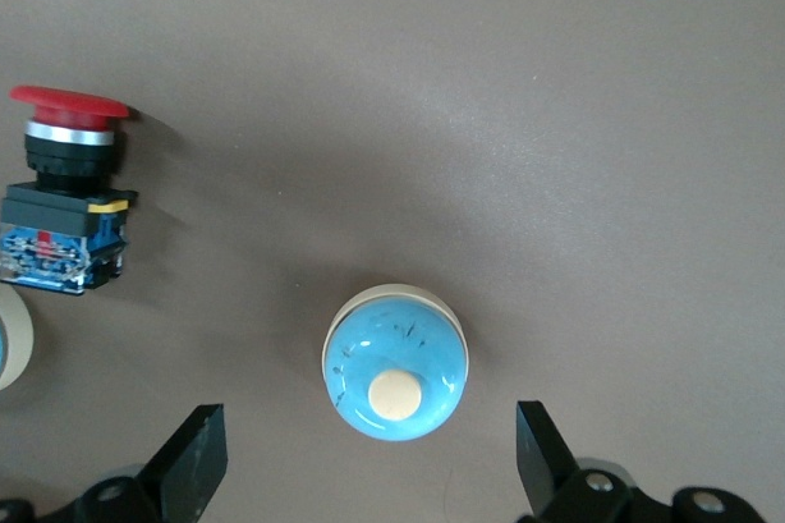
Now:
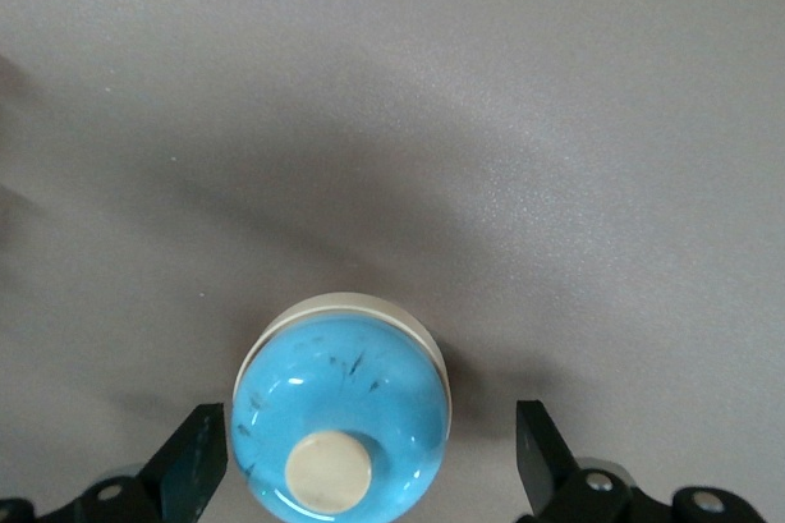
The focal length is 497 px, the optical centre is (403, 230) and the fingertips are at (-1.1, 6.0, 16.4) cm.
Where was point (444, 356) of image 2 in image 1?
[462, 327]
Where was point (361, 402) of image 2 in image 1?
[414, 353]
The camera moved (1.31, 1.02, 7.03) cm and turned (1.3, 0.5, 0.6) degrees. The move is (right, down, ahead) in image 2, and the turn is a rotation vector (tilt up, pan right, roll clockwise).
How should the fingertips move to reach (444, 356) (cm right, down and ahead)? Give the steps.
Match in image 1: (462, 327)
Lens distortion: small, but the point shifts too little to triangulate reliably
Depth by eye ≈ 15.2 cm
Right of the camera = (x - centre x) · depth / focal length = (444 - 403) · 15.2 / 497 = 1.3 cm
Down from the camera = (y - centre y) · depth / focal length = (356 - 230) · 15.2 / 497 = 3.9 cm
Offset = (right, down, depth) - fingertips = (1.3, 3.9, 15.2) - (-1.1, 6.0, 16.4) = (2.4, -2.1, -1.2) cm
Between the fingers? no
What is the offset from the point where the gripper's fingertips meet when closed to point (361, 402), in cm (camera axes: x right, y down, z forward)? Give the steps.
Match in image 1: (414, 353)
Lens distortion: small
With the camera's turn undone = (414, 353) rotated by (-1.3, -0.5, -0.6) degrees = (411, 365)
Disparity in x = 411 - 361 = 50 px
Pixels from centre = 411 - 403 = 8 px
Depth = (focal length · move right - pixels from centre · move ahead) / disparity = (497 · 1.31 - 8 · 7.03) / 50 = (651.07 - 56.24) / 50 = 594.83 / 50 = 11.9 cm
Right of the camera = (x - centre x) · depth / focal length = (361 - 403) · 11.9 / 497 = -1.0 cm
Down from the camera = (y - centre y) · depth / focal length = (402 - 230) · 11.9 / 497 = 4.1 cm
Offset = (right, down, depth) - fingertips = (-1.0, 4.1, 11.9) - (-1.1, 6.0, 16.4) = (0.1, -1.9, -4.5) cm
Between the fingers? no
